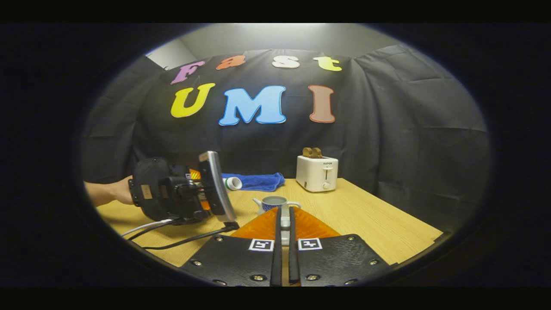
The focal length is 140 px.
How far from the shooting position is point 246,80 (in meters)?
0.72

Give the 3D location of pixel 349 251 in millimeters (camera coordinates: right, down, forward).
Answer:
(41, 58, 51)

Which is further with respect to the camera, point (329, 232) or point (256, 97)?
point (256, 97)

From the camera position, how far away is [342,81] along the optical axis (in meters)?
0.70

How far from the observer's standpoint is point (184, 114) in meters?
0.70

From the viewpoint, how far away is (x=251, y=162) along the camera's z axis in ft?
2.40

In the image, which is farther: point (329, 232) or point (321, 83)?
point (321, 83)

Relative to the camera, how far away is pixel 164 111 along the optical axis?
66.6cm

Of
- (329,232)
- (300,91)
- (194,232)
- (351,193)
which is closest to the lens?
(329,232)

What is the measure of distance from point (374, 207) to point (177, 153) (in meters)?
1.04

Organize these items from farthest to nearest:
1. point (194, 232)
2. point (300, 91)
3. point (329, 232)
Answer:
point (300, 91) → point (194, 232) → point (329, 232)

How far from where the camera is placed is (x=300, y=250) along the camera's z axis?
0.06 m

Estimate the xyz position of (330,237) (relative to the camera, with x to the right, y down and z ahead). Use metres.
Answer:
(0.034, 0.057, 0.068)

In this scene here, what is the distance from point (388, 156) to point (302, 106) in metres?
0.56

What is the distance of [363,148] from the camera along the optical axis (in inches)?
26.07

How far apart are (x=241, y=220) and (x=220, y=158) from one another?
50.9 cm

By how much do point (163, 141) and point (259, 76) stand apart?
2.564 feet

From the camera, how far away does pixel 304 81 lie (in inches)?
27.92

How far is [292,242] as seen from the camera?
72 millimetres

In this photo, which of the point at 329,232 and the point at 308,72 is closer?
the point at 329,232

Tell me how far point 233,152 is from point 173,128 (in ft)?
1.54

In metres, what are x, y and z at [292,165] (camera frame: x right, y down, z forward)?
(0.087, 0.043, 0.736)

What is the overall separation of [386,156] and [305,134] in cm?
46.6
